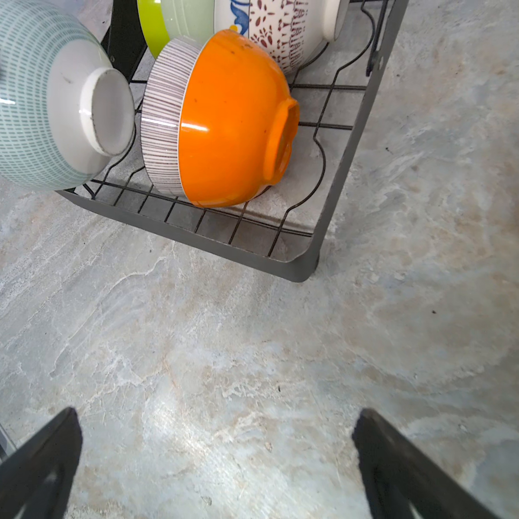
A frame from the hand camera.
* **gripper lateral delta to the yellow bowl seen at <151, 18>:** Left by 66 millimeters
* **the orange bowl seen at <240, 110> vertical misalignment, end effector frame:** Up by 84 millimeters
* **end effector to the white ribbed bowl seen at <174, 63> axial:** 170 millimeters
* **the white ribbed bowl seen at <174, 63> left-right relation to gripper:** Left
